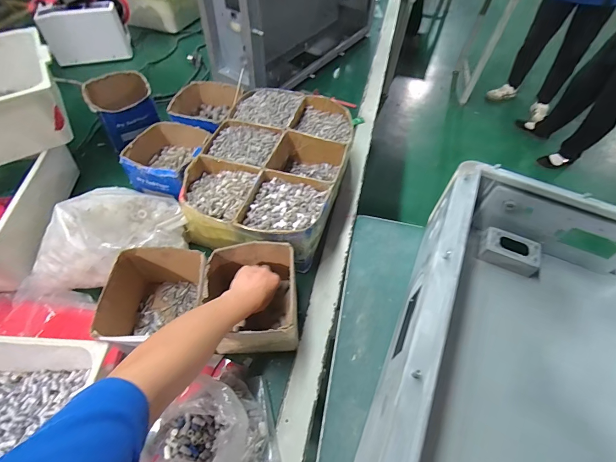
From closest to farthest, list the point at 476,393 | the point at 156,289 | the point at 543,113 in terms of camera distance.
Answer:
the point at 476,393 → the point at 156,289 → the point at 543,113

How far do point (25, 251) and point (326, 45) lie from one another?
1.067m

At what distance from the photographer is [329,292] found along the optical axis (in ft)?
1.929

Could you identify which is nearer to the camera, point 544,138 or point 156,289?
point 156,289

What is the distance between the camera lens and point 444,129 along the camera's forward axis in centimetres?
212.3

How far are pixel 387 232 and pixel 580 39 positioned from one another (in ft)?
6.975

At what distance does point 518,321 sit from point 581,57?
2158 mm

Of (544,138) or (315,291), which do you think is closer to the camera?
(315,291)

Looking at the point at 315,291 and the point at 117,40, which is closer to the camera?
the point at 315,291

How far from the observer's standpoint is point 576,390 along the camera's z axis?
0.505 m

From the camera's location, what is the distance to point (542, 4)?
1.930 meters

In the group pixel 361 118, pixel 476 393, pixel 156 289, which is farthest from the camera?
pixel 361 118

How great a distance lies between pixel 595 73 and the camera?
1.601 m

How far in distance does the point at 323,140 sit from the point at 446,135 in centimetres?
169.2

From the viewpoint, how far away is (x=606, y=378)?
0.528 metres

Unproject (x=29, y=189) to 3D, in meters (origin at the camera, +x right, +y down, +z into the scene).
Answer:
(-0.481, -0.072, 0.561)

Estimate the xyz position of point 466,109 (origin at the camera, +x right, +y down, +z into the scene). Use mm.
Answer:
(1074, -826, 2201)

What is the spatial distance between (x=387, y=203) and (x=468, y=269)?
0.965 meters

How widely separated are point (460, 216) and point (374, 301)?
0.706 feet

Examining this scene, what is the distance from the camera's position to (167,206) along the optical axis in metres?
0.601

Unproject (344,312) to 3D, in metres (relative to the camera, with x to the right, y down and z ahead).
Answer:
(0.067, 0.148, 0.586)

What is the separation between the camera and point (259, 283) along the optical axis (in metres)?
0.492

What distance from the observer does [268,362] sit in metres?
0.528
